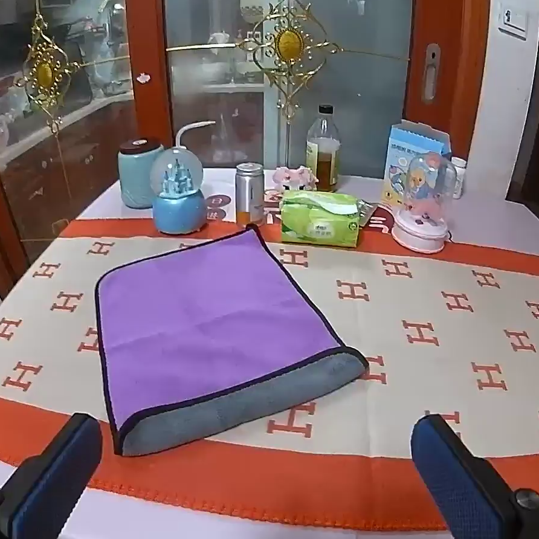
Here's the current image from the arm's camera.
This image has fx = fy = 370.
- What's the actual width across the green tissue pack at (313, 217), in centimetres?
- 13 centimetres
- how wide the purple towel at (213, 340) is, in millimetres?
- 293 millimetres
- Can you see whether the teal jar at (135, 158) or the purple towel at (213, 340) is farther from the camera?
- the teal jar
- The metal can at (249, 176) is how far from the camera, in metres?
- 0.62 metres
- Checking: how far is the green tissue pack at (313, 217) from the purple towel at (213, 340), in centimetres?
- 28 centimetres
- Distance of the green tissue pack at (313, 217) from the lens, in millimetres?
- 601 millimetres
